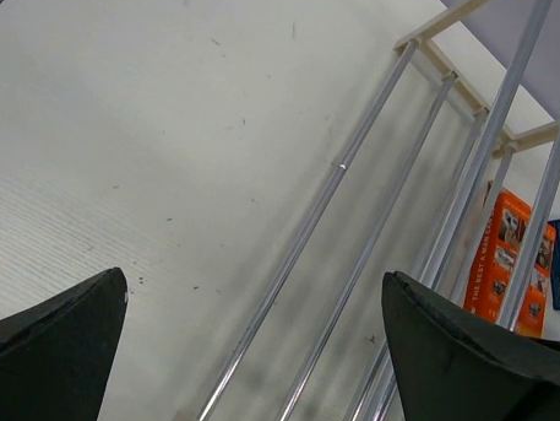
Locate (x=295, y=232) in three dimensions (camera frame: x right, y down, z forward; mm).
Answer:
(14, 19, 424)

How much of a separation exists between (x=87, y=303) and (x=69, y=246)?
0.236m

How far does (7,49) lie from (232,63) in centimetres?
17.5

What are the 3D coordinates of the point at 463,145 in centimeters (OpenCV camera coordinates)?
(21.2, -7.5, 56.0)

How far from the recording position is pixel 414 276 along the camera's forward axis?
19.08 inches

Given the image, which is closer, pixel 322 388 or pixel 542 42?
pixel 322 388

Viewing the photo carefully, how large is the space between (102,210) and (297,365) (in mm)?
200

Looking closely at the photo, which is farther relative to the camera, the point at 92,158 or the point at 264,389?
the point at 264,389

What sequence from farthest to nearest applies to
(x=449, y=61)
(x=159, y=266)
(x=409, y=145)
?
(x=449, y=61), (x=409, y=145), (x=159, y=266)

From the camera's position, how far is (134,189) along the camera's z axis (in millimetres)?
361

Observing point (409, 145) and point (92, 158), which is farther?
point (409, 145)

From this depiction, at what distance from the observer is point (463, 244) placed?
0.530 m

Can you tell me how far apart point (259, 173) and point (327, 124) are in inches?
3.70

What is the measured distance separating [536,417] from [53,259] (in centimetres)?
32.2

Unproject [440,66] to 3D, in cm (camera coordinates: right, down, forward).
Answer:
(18.3, -16.3, 55.5)

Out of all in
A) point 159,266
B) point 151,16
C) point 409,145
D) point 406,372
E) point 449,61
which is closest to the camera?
point 406,372

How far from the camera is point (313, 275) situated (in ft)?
1.393

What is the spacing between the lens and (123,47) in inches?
14.91

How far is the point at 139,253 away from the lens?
35.3cm

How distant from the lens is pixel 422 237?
0.499 meters

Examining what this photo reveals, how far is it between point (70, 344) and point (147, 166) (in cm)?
27.6

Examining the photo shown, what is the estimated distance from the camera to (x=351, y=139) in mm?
476

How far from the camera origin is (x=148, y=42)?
39.0 cm
